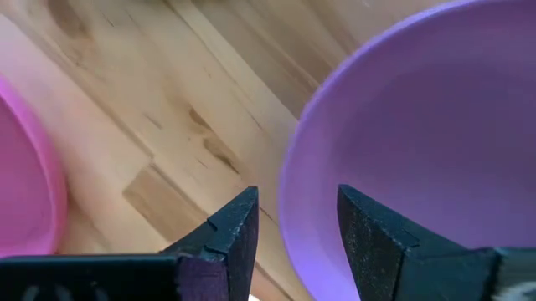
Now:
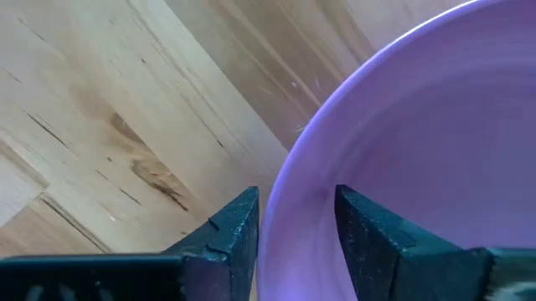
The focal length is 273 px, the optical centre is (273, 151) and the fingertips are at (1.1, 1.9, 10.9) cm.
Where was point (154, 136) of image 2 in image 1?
[216, 122]
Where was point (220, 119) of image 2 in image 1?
[258, 109]
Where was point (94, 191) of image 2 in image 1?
[180, 160]
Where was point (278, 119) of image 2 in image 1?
[297, 106]
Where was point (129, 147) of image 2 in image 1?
[201, 130]
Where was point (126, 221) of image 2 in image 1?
[200, 180]
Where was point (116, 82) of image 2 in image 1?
[192, 89]
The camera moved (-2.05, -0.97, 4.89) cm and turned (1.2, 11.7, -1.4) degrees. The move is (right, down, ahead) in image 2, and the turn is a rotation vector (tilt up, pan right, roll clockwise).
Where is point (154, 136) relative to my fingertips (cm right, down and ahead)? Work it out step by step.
Same point in image 1: (216, 122)
Lens distortion: small
Without the rotation = (216, 122) rotated by (-1.2, -11.7, 1.4) degrees = (155, 124)
Parallax in y = 124 - 136 = -12 px
Pixels from centre = 124 - 151 = -27 px
Depth = (focal length × move down - pixels from centre × move ahead) / parallax = (273 × (-0.97) - (-27) × 4.89) / (-12) = (-264.81 - (-132.03)) / (-12) = -132.78 / (-12) = 11.1 cm
Right of the camera = (x - centre x) × depth / focal length = (154 - 273) × 11.1 / 273 = -4.8 cm
Down from the camera = (y - centre y) × depth / focal length = (136 - 151) × 11.1 / 273 = -0.6 cm
From the fingertips = (right, down, depth) - fingertips = (-4.8, -0.6, 11.1) - (1.1, 1.9, 10.9) = (-5.9, -2.5, 0.2) cm
Would the fingertips close on that exact spot? no
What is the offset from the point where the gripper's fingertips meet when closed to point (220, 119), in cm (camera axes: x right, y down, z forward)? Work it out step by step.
Same point in image 1: (258, 109)
Lens distortion: small
Without the rotation = (258, 109) rotated by (-1.2, -11.7, 1.4) degrees = (202, 113)
Parallax in x = 202 - 220 = -18 px
Pixels from centre = 202 - 273 = -71 px
Depth = (focal length × move right - pixels from centre × move ahead) / parallax = (273 × (-2.05) - (-71) × 4.89) / (-18) = (-559.65 - (-347.19)) / (-18) = -212.46 / (-18) = 11.8 cm
Right of the camera = (x - centre x) × depth / focal length = (220 - 273) × 11.8 / 273 = -2.3 cm
Down from the camera = (y - centre y) × depth / focal length = (119 - 151) × 11.8 / 273 = -1.4 cm
From the fingertips = (right, down, depth) - fingertips = (-2.3, -1.4, 11.8) - (1.1, 1.9, 10.9) = (-3.4, -3.3, 0.9) cm
Would the fingertips close on that exact spot? no
